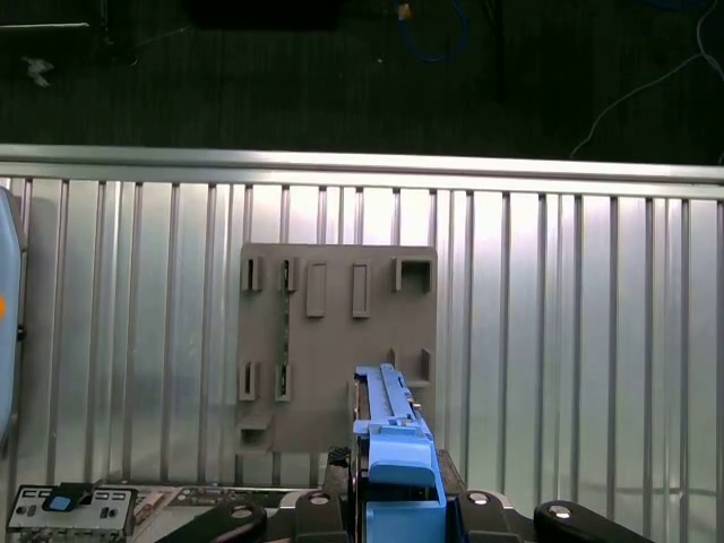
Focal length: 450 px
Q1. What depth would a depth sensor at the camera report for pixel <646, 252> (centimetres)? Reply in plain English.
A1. That's 48.7 cm.

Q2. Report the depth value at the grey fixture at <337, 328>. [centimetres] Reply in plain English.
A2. The camera is 46.5 cm from the grey fixture at <337, 328>.

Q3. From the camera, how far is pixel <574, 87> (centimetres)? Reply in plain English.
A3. Maybe 130.9 cm.

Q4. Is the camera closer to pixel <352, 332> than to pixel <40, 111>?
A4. Yep

